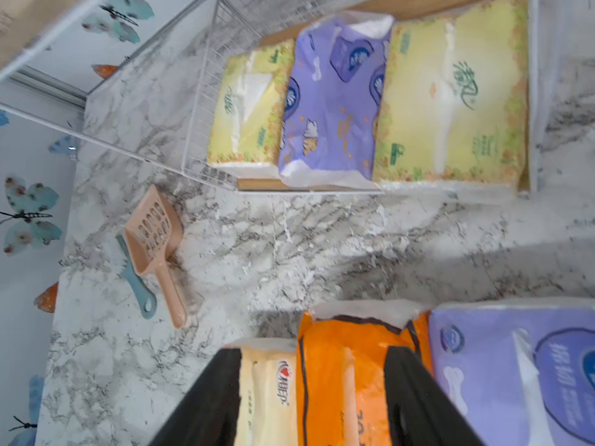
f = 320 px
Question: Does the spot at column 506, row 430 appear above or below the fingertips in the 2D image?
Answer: below

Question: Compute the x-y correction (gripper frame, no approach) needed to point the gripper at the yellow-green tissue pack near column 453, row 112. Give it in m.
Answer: right by 0.098, then up by 0.033

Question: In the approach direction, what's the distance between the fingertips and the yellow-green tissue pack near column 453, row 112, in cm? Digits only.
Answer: 15.1

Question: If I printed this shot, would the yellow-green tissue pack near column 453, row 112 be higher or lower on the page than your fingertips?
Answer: higher

